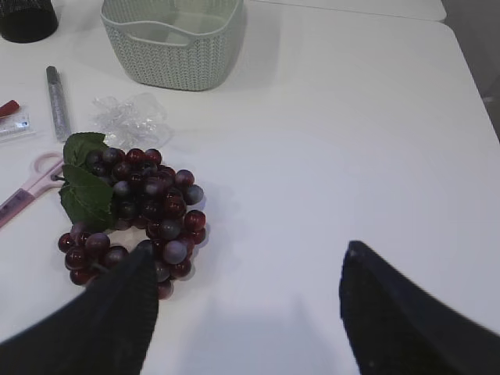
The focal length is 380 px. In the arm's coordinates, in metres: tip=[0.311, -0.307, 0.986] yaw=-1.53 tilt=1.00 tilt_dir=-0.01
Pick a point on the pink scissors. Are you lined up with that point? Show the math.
Pink scissors: at (41, 181)
Going straight down, the gripper lands at: (220, 354)
Error right in the picture ≈ -0.183 m
Error up in the picture ≈ 0.162 m
Picture right, in the arm's axes = (cos(yaw), sin(yaw)) = (cos(-1.53), sin(-1.53)) = (0.041, -0.999)
Picture up, in the arm's axes = (-sin(yaw), cos(yaw)) = (0.999, 0.041)
Move = error right × picture right + error up × picture up = -0.183 × (0.041, -0.999) + 0.162 × (0.999, 0.041) = (0.154, 0.189) m
Goal = tip + move = (0.311, -0.307) + (0.154, 0.189) = (0.465, -0.118) m
Length of the move = √(0.154² + 0.189²) = 0.244 m
Lined up (within 0.02 m)? 0.244 ≥ 0.02, so no
